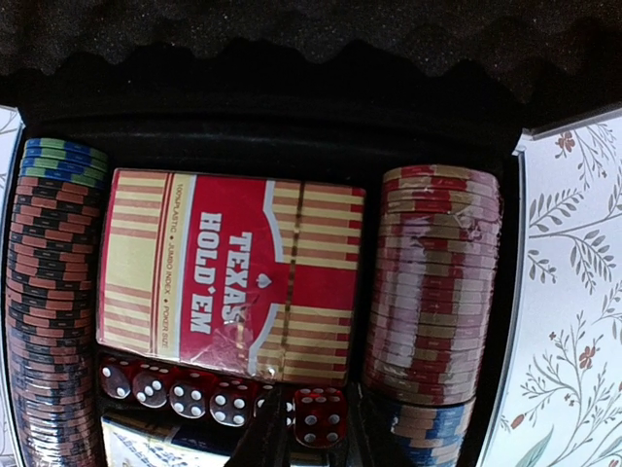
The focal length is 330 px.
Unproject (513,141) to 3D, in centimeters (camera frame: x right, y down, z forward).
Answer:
(6.5, -2.9, 9.1)

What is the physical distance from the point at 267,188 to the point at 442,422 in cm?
8.9

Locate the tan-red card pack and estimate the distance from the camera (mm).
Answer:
(227, 282), 101 mm

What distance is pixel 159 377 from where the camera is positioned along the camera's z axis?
0.104m

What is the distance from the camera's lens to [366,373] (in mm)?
95

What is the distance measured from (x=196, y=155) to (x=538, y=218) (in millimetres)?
145

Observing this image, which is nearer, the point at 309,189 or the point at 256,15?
the point at 256,15

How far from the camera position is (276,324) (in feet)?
0.328

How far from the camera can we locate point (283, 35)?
0.080 m

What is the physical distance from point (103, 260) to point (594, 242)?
0.220 metres

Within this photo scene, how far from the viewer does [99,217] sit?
0.350 ft

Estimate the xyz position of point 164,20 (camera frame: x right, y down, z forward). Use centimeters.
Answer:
(-4.0, -5.7, 7.1)

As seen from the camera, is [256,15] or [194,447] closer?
[256,15]

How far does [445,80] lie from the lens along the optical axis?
0.279 feet

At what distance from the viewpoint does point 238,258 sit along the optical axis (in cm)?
10.1

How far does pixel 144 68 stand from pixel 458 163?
4.00 inches

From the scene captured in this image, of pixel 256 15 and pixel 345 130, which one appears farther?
pixel 345 130

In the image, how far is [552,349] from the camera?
0.123 m
